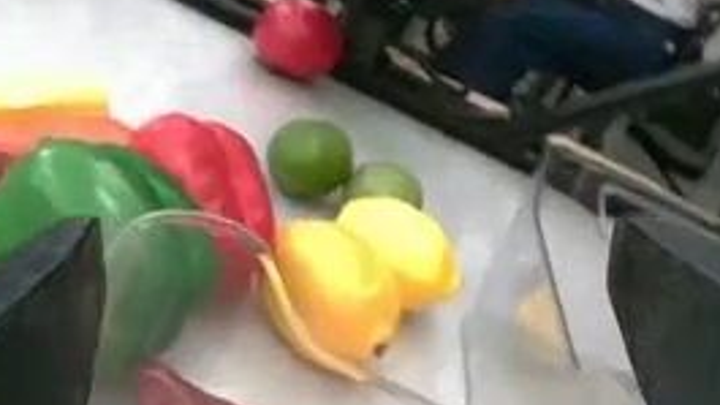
Length of the straight line joining the point at x=91, y=150 and the point at x=175, y=381? Answer in centimetres. -> 9.0 centimetres
Please tell me the depth of the point at x=175, y=381 as seen from the camera. Answer in centimetres. -> 30.8 centimetres
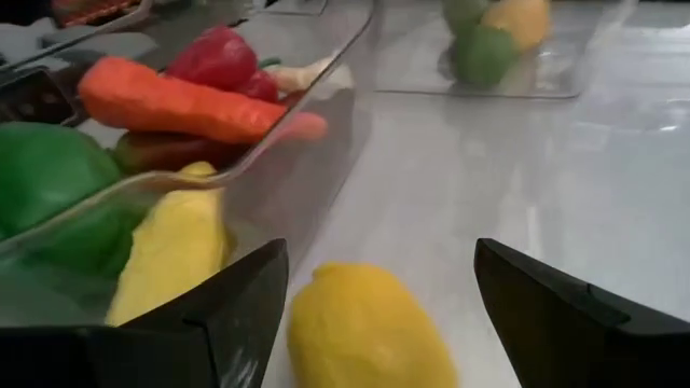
Length of the straight line joining the point at x=647, y=119 and the point at x=195, y=70? Answer in centimetres. -> 33.7 centimetres
Please tell me the depth of the point at x=647, y=119 as seen from the camera. Answer in centimetres. -> 27.9 centimetres
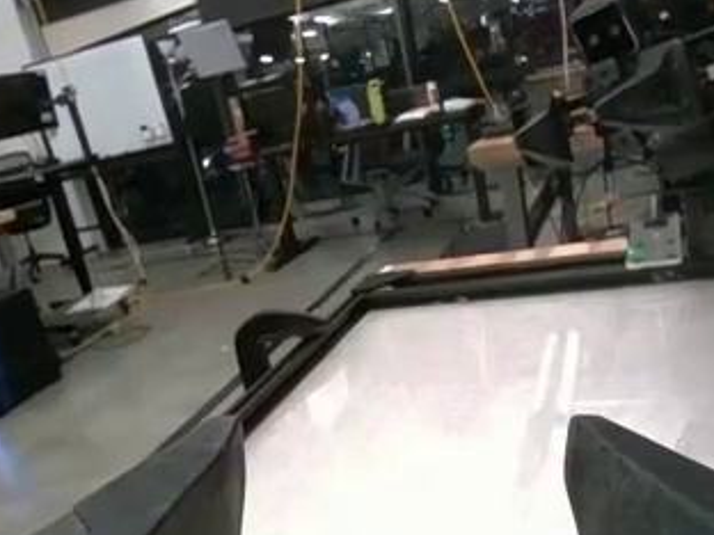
Length of the straight line joining the point at x=300, y=74 and the point at x=161, y=254? Answer in centimetres. -> 181.1 centimetres
Please tell me the depth of the point at x=300, y=74 as seen from the camera. Answer in centimetres. -> 438.5 centimetres
